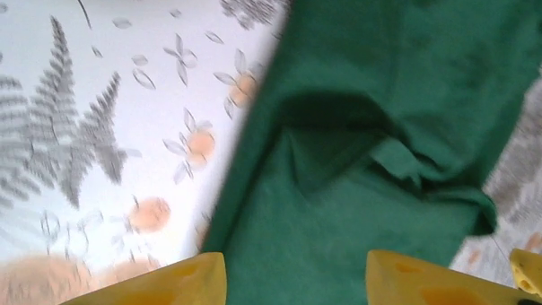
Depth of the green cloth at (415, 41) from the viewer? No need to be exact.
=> 21 cm.
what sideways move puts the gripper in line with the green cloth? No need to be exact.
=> Right 7 cm.
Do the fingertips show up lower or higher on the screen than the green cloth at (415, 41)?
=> Lower.
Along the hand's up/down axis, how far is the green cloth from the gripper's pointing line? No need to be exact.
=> Up 3 cm.
